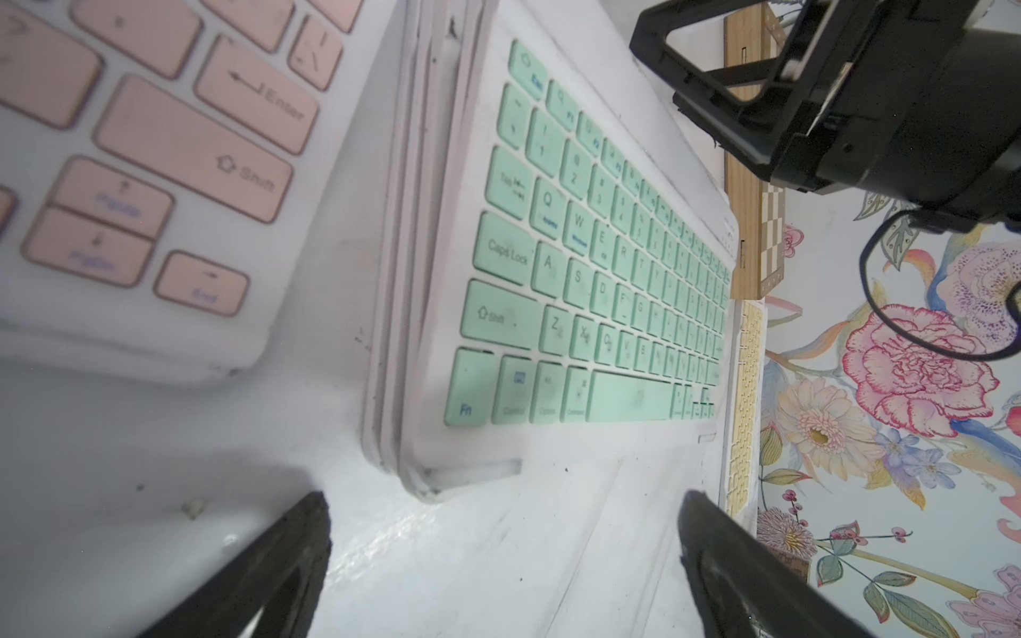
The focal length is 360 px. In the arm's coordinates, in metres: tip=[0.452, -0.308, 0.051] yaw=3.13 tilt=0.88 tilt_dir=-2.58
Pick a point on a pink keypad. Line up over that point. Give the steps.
Pink keypad: pixel (143, 143)
Spot straight below the gripper: (430, 467)
Error right in the picture ≈ -0.066 m
Error up in the picture ≈ 0.081 m
Picture right, in the arm's axes = (cos(yaw), sin(yaw)) = (cos(3.13), sin(3.13)) = (-1.000, 0.012)
Picture up, in the arm's axes = (-sin(yaw), cos(yaw)) = (-0.012, -1.000)
Move = error right × picture right + error up × picture up = -0.066 × (-1.000, 0.012) + 0.081 × (-0.012, -1.000) = (0.065, -0.082) m
New position = tip + move = (0.452, -0.308) + (0.065, -0.082) = (0.517, -0.390) m
Length of the move = √(0.065² + (-0.082)²) = 0.105 m
Lined up before the move (within 0.02 m)? 0.105 ≥ 0.02, so no
